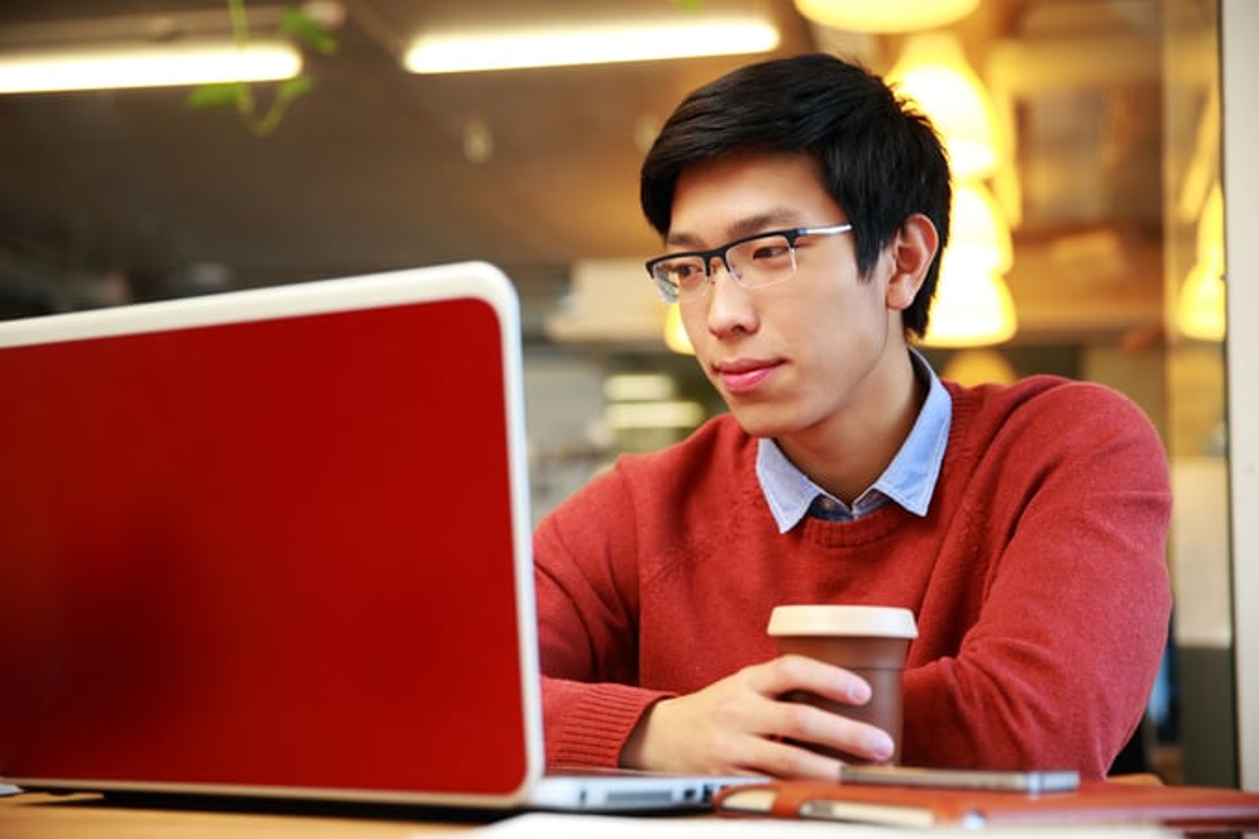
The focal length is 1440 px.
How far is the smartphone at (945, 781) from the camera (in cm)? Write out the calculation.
Edges: (841, 775), (1080, 783)
Actual size parallel to the image plane: about 13.2 cm
Apparent size = sqrt((1080 - 841)^2 + (783 - 775)^2) = 239 px
Distance from the camera = focal length * actual size / apparent size = 1440 * 13.2 / 239 = 79.5 cm
